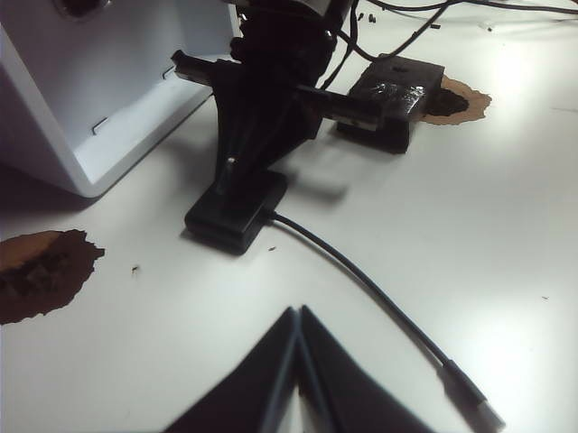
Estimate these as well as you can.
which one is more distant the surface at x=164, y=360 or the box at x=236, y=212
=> box at x=236, y=212
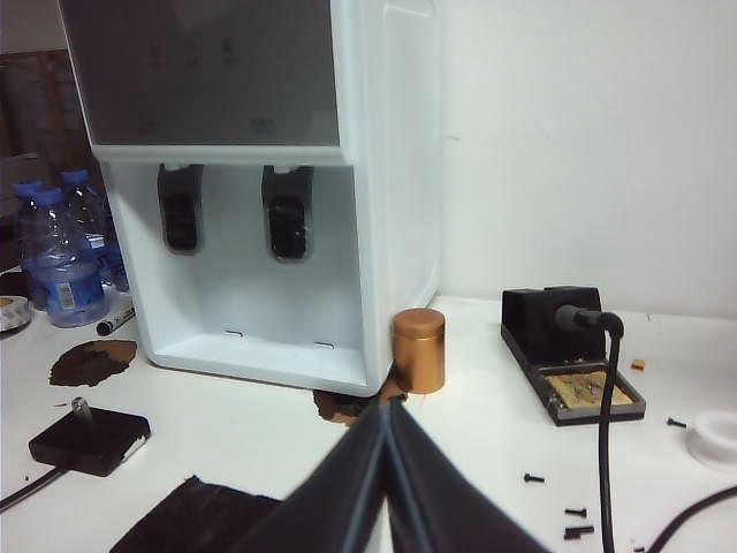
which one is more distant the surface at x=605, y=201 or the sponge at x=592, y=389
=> surface at x=605, y=201
